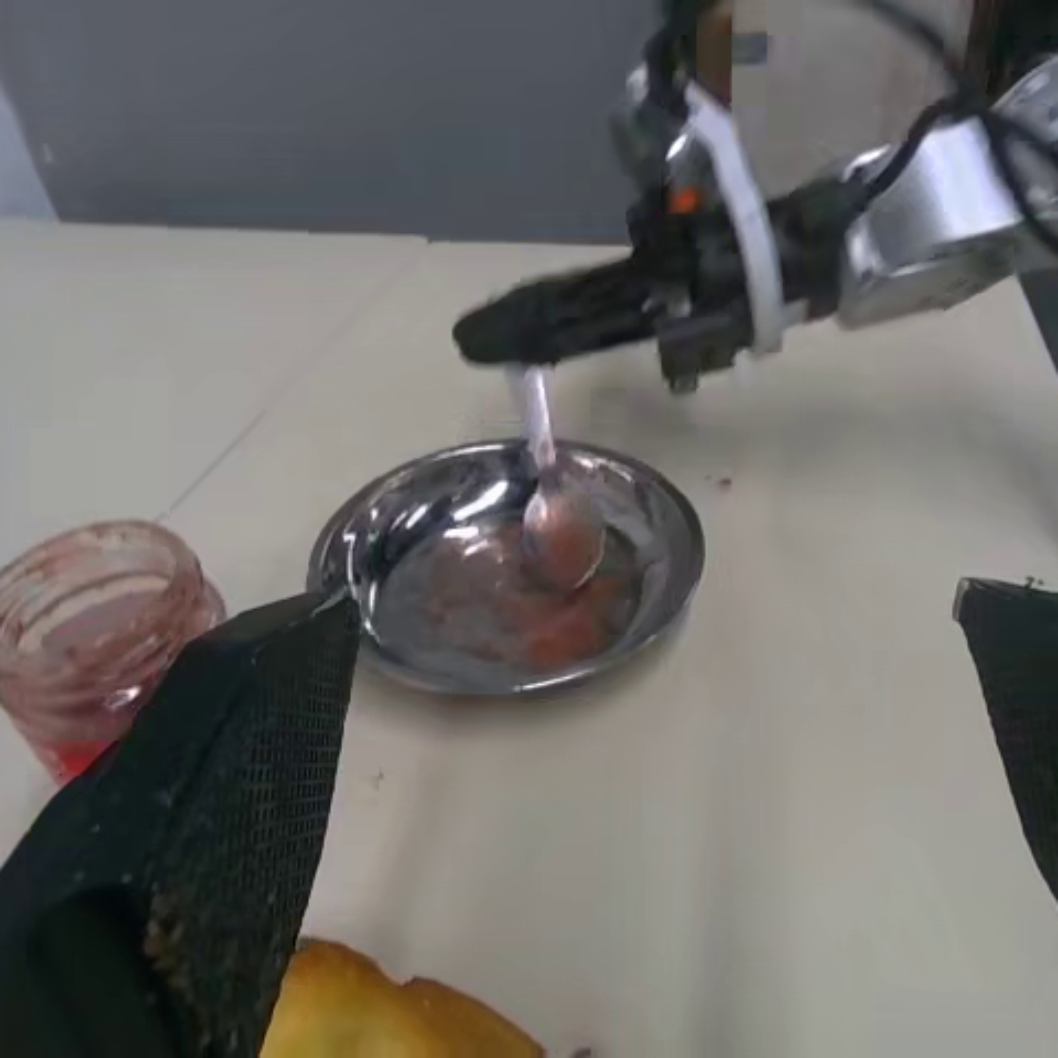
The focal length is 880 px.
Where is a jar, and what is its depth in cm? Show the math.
Position in the image: (78, 627)
Edge pixels: (2, 708), (182, 540)
Span in pixels = √((182 - 2)² + (708 - 540)²) = 246 px
Physical span ≈ 6.1 cm
Distance from the camera = focal length × physical span / span in pixels = 880 × 6.1 / 246 = 21.8 cm
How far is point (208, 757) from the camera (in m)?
0.06
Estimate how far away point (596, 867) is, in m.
0.25
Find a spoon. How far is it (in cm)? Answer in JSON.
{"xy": [563, 530], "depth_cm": 33.6}
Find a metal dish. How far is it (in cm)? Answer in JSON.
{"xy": [450, 501], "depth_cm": 35.3}
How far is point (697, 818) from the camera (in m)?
0.26
